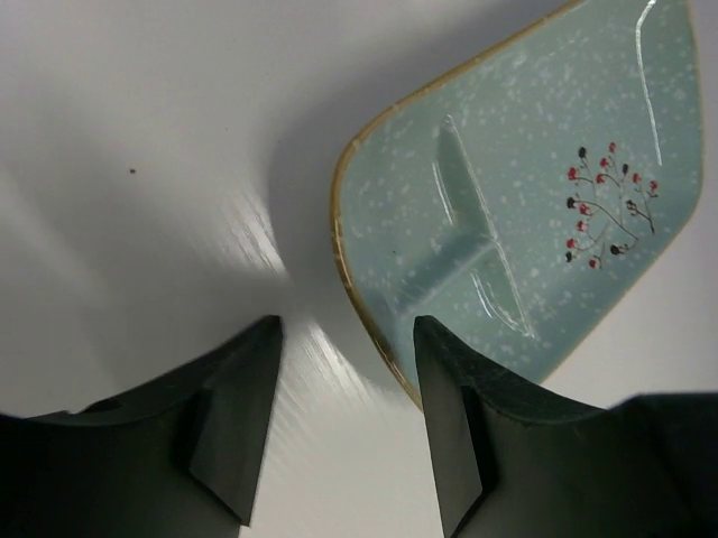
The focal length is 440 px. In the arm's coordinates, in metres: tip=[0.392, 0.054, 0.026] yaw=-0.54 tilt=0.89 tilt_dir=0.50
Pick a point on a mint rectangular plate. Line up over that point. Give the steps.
Mint rectangular plate: pixel (505, 224)
Going straight down, the gripper lands at: (344, 323)
Error right in the picture ~ 0.077 m
Error up in the picture ~ 0.031 m
Picture right, in the arm's axes = (cos(yaw), sin(yaw)) = (cos(-0.54), sin(-0.54)) = (0.858, -0.514)
Picture up, in the arm's axes = (-sin(yaw), cos(yaw)) = (0.514, 0.858)
Move = error right * picture right + error up * picture up = 0.077 * (0.858, -0.514) + 0.031 * (0.514, 0.858) = (0.082, -0.013) m
Target = tip + move = (0.392, 0.054) + (0.082, -0.013) = (0.474, 0.041) m
Length of the move = sqrt(0.082**2 + (-0.013)**2) = 0.083 m
Already lined up (within 0.02 m)? 0.083 >= 0.02, so no
